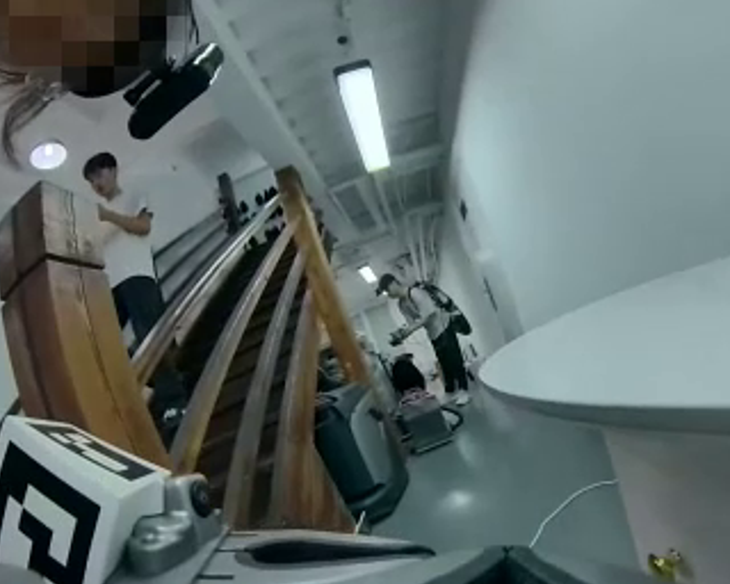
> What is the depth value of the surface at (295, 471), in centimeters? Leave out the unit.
125
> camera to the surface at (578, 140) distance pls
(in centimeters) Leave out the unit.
103
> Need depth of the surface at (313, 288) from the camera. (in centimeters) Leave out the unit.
260
